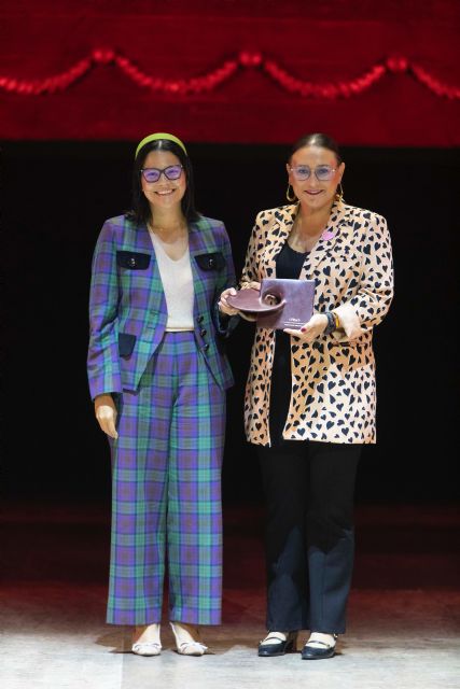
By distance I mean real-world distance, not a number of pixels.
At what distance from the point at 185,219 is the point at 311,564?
111 cm

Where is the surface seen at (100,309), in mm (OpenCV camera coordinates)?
(-373, -101, 7687)

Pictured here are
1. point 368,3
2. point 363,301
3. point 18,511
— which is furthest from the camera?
point 18,511

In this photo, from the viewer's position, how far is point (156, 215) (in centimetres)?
785

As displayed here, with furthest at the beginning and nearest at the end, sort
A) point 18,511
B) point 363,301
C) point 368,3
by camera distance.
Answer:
point 18,511 > point 368,3 > point 363,301

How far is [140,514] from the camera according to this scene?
303 inches

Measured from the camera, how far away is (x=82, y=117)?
9984mm

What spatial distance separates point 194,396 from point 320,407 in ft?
1.41

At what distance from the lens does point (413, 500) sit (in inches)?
568

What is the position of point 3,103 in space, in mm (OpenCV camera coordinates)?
(-843, -897, 9914)

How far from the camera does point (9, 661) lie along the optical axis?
297 inches

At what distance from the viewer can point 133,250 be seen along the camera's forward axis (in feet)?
25.4

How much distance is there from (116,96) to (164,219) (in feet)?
7.29

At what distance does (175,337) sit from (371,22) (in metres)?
2.52

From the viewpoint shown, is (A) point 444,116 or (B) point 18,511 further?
(B) point 18,511

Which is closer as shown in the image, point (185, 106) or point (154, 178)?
point (154, 178)

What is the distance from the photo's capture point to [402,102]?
395 inches

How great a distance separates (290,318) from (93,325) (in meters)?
0.68

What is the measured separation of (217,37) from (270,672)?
3.29 m

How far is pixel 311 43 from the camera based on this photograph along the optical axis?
9.86 metres

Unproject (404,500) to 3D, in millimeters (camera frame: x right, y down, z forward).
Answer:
(947, 845, 14437)

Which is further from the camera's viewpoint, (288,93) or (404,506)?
(404,506)

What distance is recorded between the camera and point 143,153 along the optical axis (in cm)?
771
